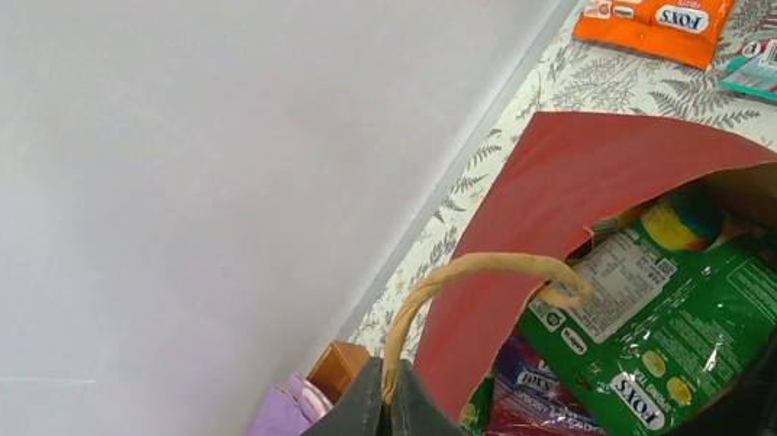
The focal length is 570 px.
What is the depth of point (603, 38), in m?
0.505
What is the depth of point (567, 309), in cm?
41.1
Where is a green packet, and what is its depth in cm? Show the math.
Pixel: (695, 283)
Edges: (573, 391), (771, 233)
Size in the image = sqrt((771 - 573)^2 + (391 - 233)^2) = 253 px
True size ≈ 16.0 cm
Distance from the camera = focal length * true size / size in the image = 570 * 16.0 / 253 = 36.0 cm
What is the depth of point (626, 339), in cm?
38.2
